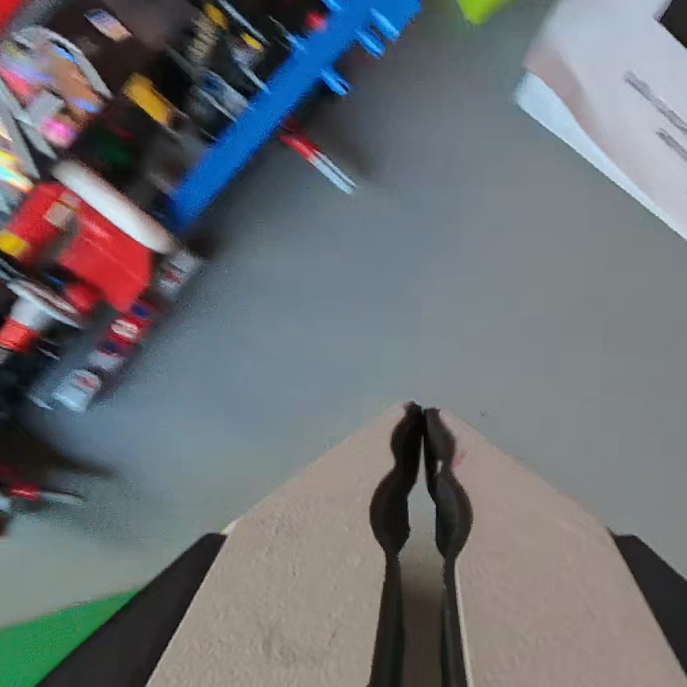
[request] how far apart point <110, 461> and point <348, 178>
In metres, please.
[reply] 0.14 metres
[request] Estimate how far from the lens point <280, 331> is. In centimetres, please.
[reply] 27 centimetres
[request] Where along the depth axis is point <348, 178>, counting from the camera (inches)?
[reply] 11 inches
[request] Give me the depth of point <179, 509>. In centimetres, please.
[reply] 27 centimetres
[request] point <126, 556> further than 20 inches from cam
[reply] nope
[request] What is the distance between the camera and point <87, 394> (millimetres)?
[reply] 250 millimetres
